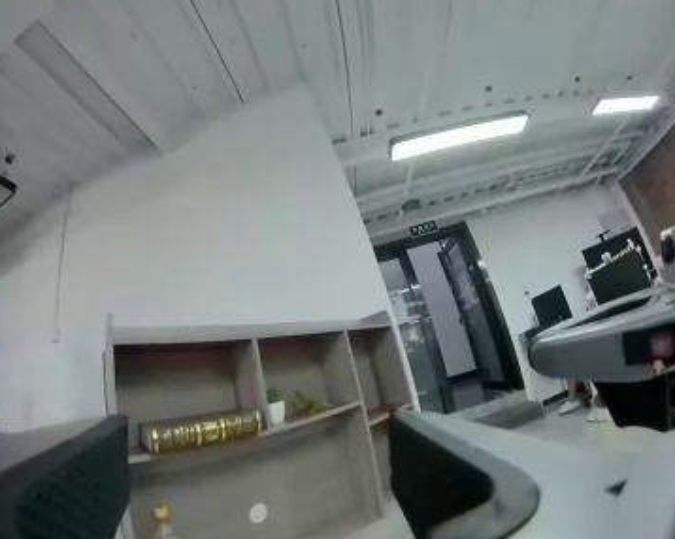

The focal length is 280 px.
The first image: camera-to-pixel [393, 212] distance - 3.53m
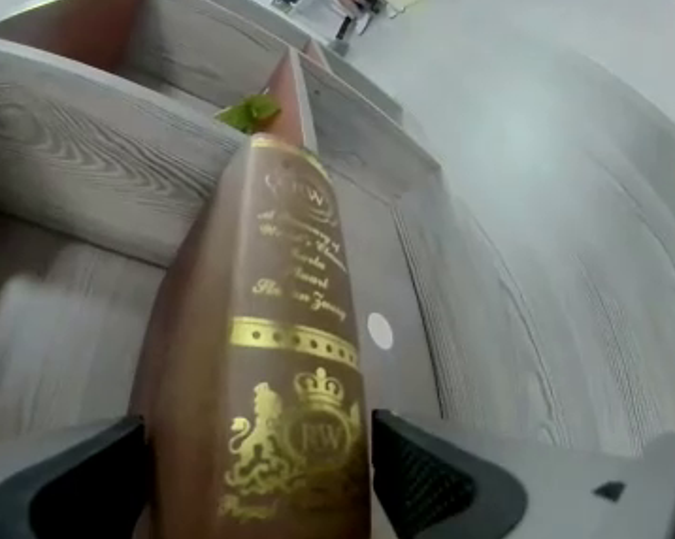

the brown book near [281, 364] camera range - 0.07m
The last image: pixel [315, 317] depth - 0.09m
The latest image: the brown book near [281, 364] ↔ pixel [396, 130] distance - 0.49m
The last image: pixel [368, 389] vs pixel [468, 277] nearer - Pixel [368, 389]
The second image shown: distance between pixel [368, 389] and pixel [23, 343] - 0.32m
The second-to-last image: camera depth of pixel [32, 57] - 0.75m
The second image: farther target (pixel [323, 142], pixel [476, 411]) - Pixel [323, 142]
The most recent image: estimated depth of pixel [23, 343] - 0.10m
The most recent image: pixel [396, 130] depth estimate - 0.47m
